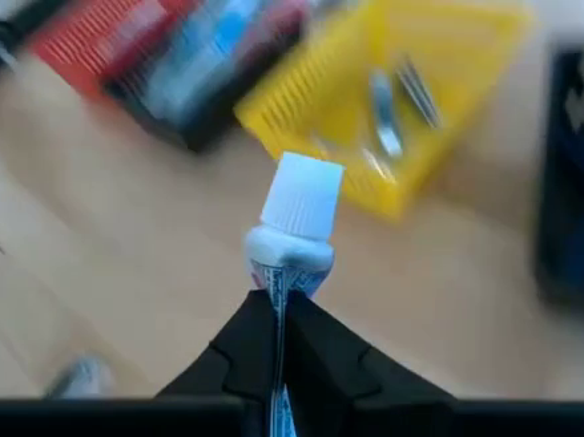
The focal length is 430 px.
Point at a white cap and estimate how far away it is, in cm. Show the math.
Position in the image: (298, 211)
Endpoints: (271, 188), (335, 205)
Apparent size = √((335 − 271)² + (205 − 188)²) = 66 px
True size ≈ 1.7 cm
Depth = focal length × true size ÷ apparent size = 430 × 1.7 ÷ 66 = 11.1 cm
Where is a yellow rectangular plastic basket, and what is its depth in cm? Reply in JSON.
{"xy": [303, 108], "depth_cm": 30.5}
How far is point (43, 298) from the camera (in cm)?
31.3
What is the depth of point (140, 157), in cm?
36.9
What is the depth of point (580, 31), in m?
0.300
